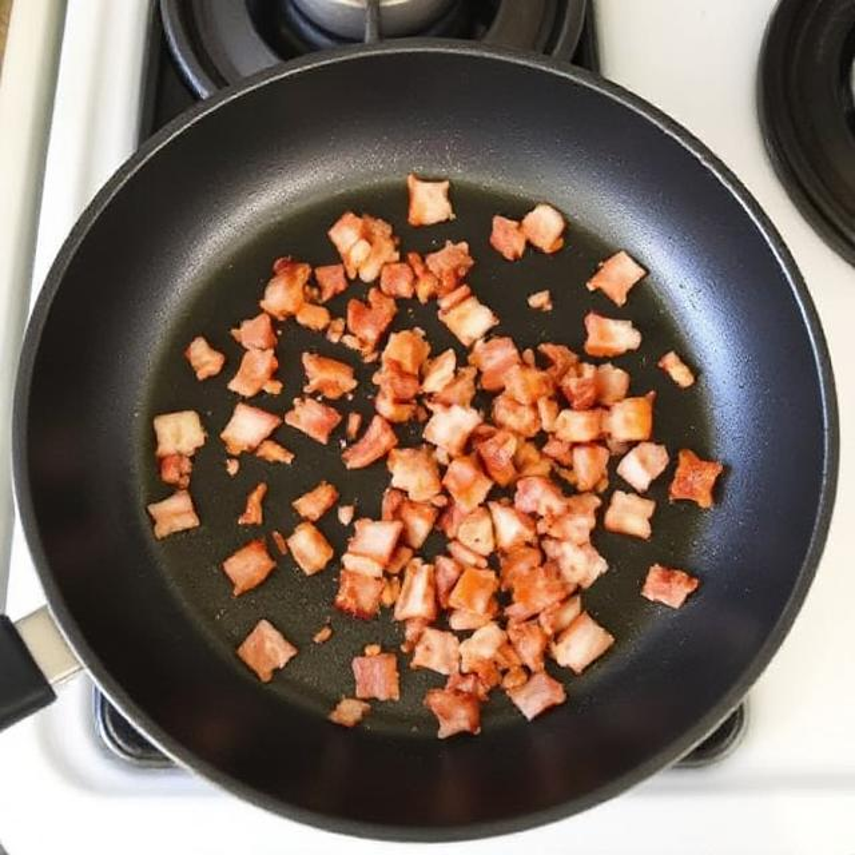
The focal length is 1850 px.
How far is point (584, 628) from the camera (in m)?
0.674
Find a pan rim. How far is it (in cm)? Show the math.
Position in the image: (466, 827)
Endpoints: (12, 420), (834, 466)
Size in pixels = √((834 - 12)² + (466 - 420)²) = 823 px
True size ≈ 28.2 cm
Distance = focal length × true size / size in pixels = 1850 × 28.2 / 823 = 63.4 cm
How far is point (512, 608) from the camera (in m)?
0.677
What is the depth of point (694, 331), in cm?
71.8
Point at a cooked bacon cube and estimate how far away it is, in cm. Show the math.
Position in the image: (266, 651)
Endpoints: (262, 619), (270, 680)
Size in pixels = √((270 - 262)² + (680 - 619)²) = 62 px
True size ≈ 2.2 cm
Distance = focal length × true size / size in pixels = 1850 × 2.2 / 62 = 65.6 cm
